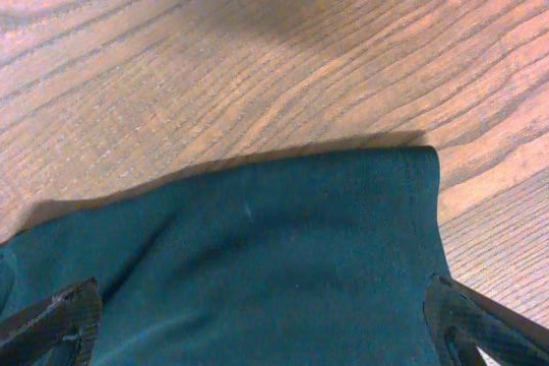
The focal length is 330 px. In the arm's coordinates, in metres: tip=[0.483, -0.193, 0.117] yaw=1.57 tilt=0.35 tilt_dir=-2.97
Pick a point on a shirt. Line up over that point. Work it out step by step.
Shirt: pixel (262, 234)
Where the gripper would land: (272, 218)
Offset right in the image: about -0.006 m
Offset up in the image: about -0.011 m
Image right, in the arm's axes = (cos(yaw), sin(yaw)) = (cos(1.57), sin(1.57)) = (0.001, 1.000)
Image up, in the arm's axes = (-sin(yaw), cos(yaw)) = (-1.000, 0.001)
Move = offset right * image right + offset up * image up = -0.006 * (0.001, 1.000) + (-0.011) * (-1.000, 0.001) = (0.011, -0.006) m
New position = tip + move = (0.483, -0.193) + (0.011, -0.006) = (0.494, -0.199) m
Distance to move = sqrt(0.011^2 + (-0.006)^2) = 0.013 m
Lined up before the move (within 0.02 m)? 0.013 < 0.02, so yes
